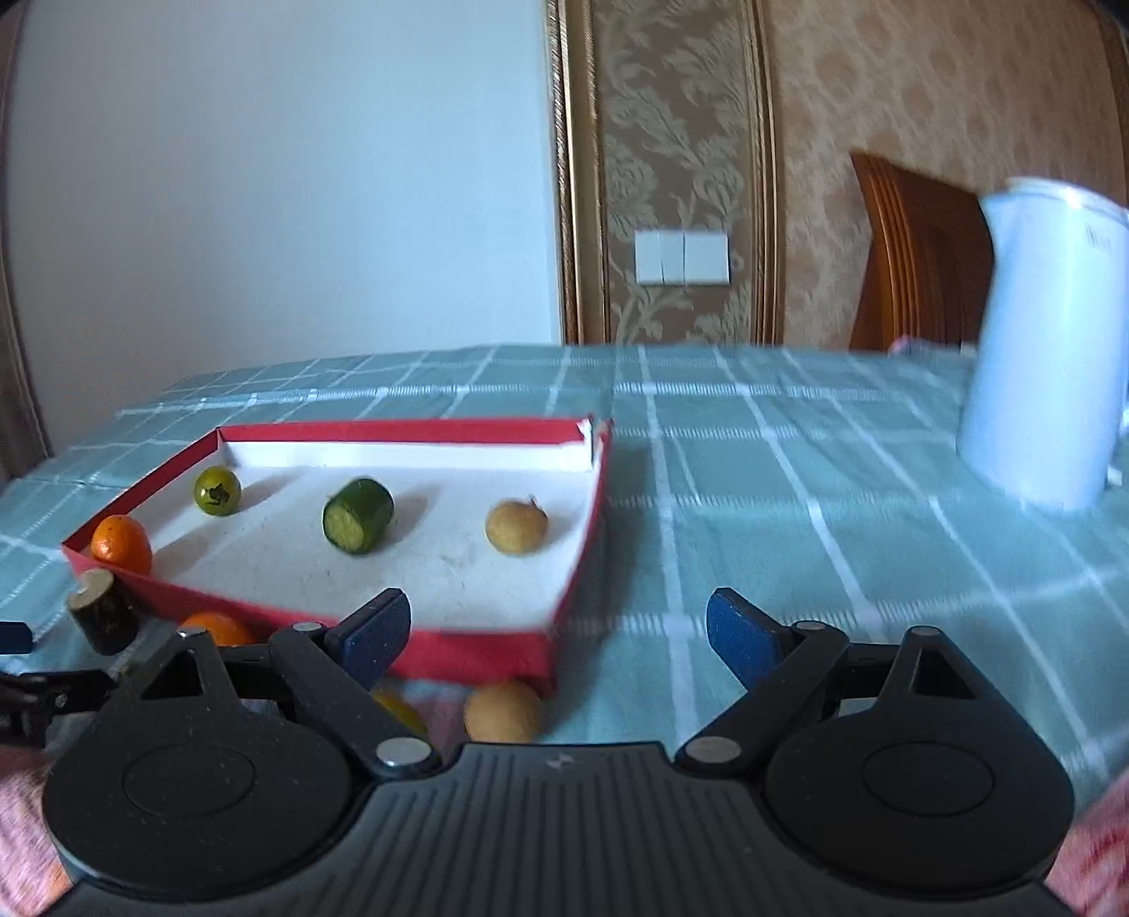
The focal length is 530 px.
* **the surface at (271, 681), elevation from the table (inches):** 3.6
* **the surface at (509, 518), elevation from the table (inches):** 0.9
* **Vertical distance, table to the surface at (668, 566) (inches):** 0.0
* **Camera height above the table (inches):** 6.2
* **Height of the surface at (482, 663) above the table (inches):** 0.8
